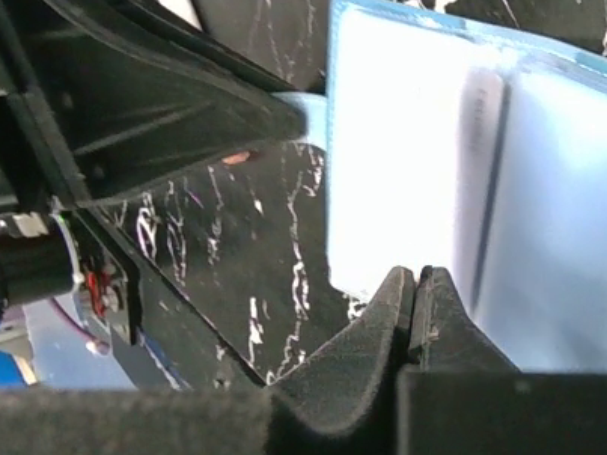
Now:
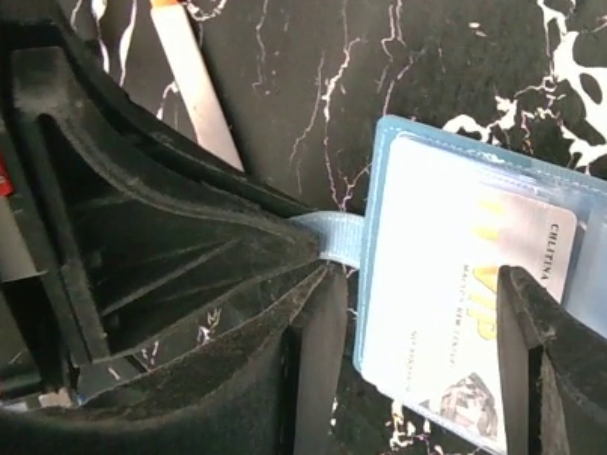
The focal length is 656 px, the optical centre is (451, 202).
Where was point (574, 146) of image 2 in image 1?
out of view
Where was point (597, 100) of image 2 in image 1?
out of view
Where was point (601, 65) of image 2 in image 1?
out of view
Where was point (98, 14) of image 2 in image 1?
out of view
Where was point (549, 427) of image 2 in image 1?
on the gripper
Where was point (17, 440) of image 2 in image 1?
on the gripper
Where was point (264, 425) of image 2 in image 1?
on the gripper
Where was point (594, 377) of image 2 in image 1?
on the gripper
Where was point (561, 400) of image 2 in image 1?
on the gripper
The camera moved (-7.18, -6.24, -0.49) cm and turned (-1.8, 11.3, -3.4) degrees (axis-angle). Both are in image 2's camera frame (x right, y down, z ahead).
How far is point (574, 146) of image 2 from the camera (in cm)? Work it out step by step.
Same point in image 1: out of view, so can't triangulate
Depth by eye ≈ 19.2 cm
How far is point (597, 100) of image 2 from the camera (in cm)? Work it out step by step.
Same point in image 1: out of view, so can't triangulate
Depth by eye ≈ 18.5 cm
